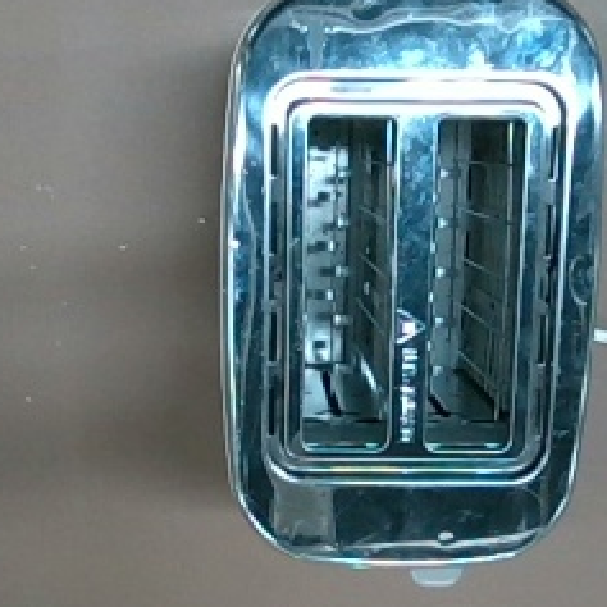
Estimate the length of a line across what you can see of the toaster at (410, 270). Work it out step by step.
True size ≈ 15.3 cm
Opposite edges: (224, 261), (595, 279)
Size in the image = sqrt((595 - 224)^2 + (279 - 261)^2) = 371 px
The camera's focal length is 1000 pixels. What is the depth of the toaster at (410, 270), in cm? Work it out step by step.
Distance from the camera = focal length * true size / size in the image = 1000 * 15.3 / 371 = 41.2 cm
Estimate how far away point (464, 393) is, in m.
0.486
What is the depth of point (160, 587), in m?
0.619
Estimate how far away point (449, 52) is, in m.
0.388
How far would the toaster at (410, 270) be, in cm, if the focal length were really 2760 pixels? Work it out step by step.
Distance from the camera = focal length * true size / size in the image = 2760 * 15.3 / 371 = 113.8 cm
